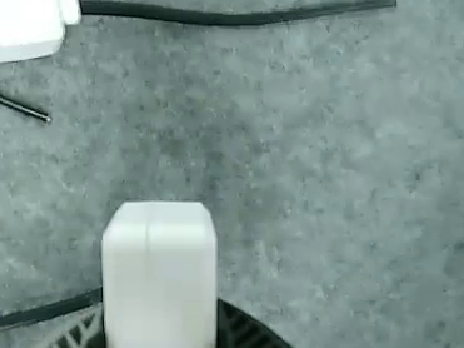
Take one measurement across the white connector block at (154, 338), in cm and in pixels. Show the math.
Actual span: about 2.2 cm
Endpoints: (106, 338), (215, 338)
Span in the image = 215 - 106 = 109 px
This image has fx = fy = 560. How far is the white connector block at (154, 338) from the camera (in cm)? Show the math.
Distance from the camera = focal length * actual span / span in the image = 560 * 2.2 / 109 = 11.3 cm
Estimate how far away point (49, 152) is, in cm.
21.7
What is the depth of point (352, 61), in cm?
24.7
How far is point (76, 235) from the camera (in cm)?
21.7
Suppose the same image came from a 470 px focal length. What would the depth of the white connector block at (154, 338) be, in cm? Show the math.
Distance from the camera = focal length * actual span / span in the image = 470 * 2.2 / 109 = 9.5 cm
